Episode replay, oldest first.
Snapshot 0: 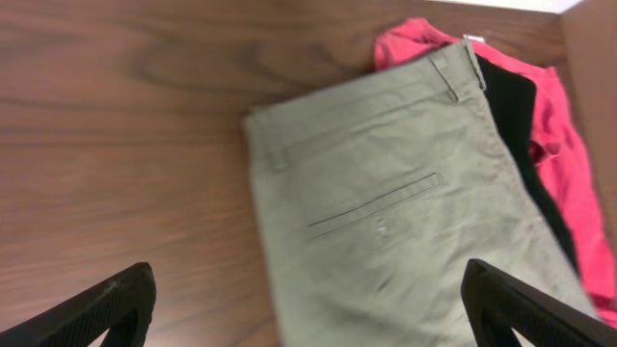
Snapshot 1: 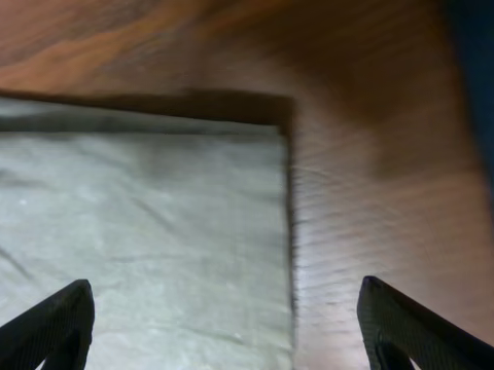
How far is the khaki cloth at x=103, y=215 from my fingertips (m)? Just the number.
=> 0.084
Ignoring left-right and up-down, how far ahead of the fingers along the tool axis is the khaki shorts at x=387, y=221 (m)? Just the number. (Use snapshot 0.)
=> 0.169
